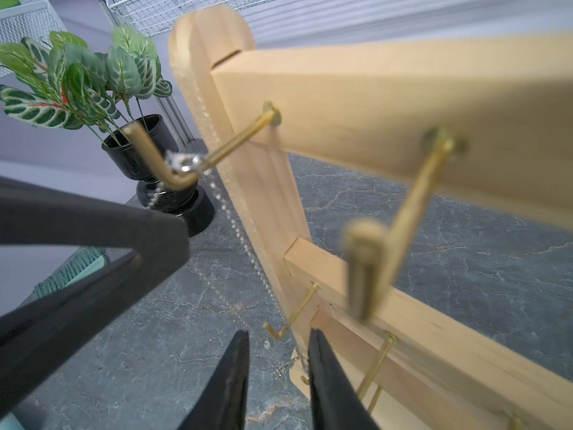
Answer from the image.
Q1. Does the point at column 137, row 239 lie farther from the camera than the point at column 245, row 290?
A1. No

Q2. Give the 3D distance separating the point at column 67, row 290 and the point at column 245, row 290. (Unit: centimetres) A rough figure will do.
A2. 28 cm

Q3. The point at column 67, row 290 or the point at column 528, row 286: which one is nearer the camera?
A3. The point at column 67, row 290

